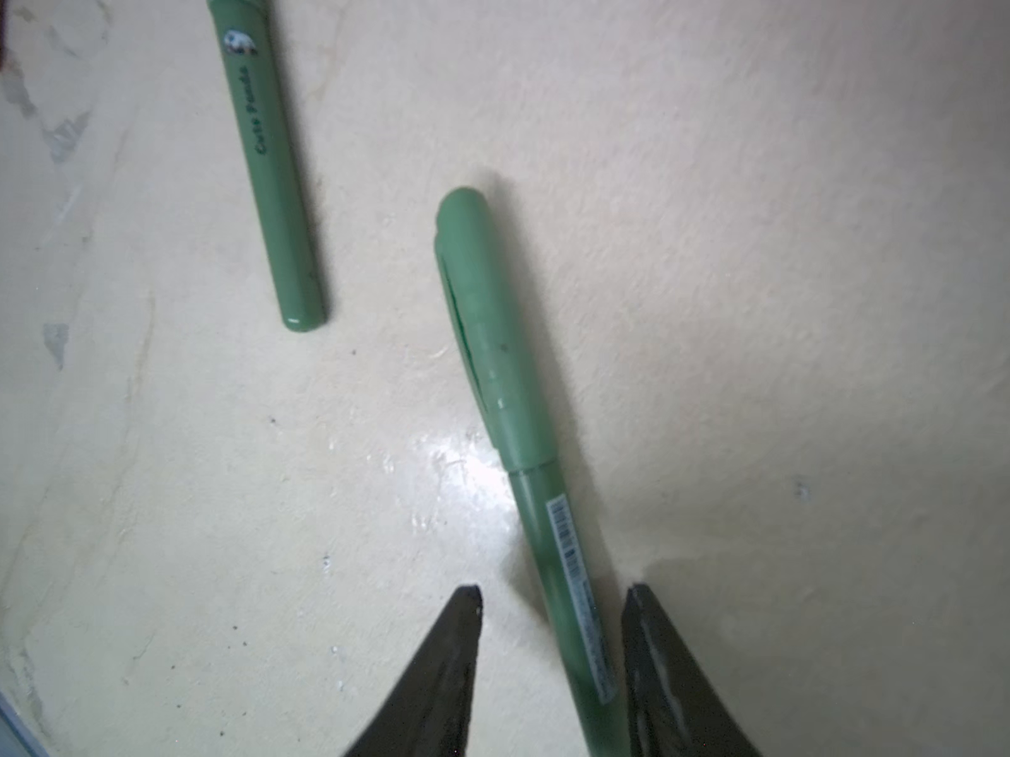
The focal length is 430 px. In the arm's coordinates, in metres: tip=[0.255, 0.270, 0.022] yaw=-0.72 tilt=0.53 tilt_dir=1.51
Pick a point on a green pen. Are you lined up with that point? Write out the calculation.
Green pen: at (253, 51)
Going straight down, the gripper lands at: (547, 616)
Offset right in the picture ~ -0.078 m
Offset up in the picture ~ 0.127 m
Picture right, in the arm's axes = (cos(yaw), sin(yaw)) = (cos(-0.72), sin(-0.72)) = (0.752, -0.659)
Picture up, in the arm's axes = (-sin(yaw), cos(yaw)) = (0.659, 0.752)
Move = offset right * picture right + offset up * picture up = -0.078 * (0.752, -0.659) + 0.127 * (0.659, 0.752) = (0.025, 0.147) m
Target = tip + move = (0.255, 0.270) + (0.025, 0.147) = (0.280, 0.417) m
Length of the move = sqrt(0.025**2 + 0.147**2) = 0.149 m
Lined up (within 0.02 m)? 0.149 >= 0.02, so no
